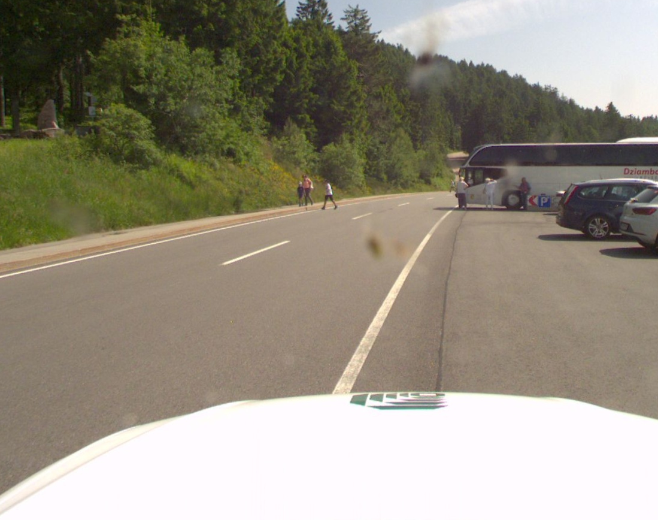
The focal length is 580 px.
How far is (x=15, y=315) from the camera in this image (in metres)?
7.29

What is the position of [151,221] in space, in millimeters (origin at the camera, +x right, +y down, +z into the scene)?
(-5931, -1363, 20446)

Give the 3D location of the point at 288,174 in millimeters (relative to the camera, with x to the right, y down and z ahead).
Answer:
(-2666, -5801, 39519)

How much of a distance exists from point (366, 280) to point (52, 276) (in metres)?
5.29

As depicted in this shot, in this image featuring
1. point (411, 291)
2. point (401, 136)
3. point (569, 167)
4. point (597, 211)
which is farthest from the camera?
point (401, 136)

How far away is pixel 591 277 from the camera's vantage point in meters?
8.64

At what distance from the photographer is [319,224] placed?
1974cm

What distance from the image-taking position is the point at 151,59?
28.2 metres

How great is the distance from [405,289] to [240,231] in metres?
10.7

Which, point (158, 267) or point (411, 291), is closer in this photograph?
point (411, 291)

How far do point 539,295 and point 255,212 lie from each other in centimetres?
2025

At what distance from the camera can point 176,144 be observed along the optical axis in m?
30.5

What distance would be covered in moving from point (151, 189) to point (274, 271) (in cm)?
1411

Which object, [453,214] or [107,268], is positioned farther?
[453,214]

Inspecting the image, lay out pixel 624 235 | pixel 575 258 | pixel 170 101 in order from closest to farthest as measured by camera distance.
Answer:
1. pixel 575 258
2. pixel 624 235
3. pixel 170 101

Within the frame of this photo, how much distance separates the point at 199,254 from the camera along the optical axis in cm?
1245

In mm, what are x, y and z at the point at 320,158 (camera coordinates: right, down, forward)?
(-717, -8998, 51377)

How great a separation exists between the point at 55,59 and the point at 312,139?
21732mm

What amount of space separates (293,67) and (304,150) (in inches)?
435

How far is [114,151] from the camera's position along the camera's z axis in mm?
23960

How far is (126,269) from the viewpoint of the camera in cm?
1071

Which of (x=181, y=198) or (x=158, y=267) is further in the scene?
(x=181, y=198)

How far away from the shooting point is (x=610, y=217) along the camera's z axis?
13.9 metres
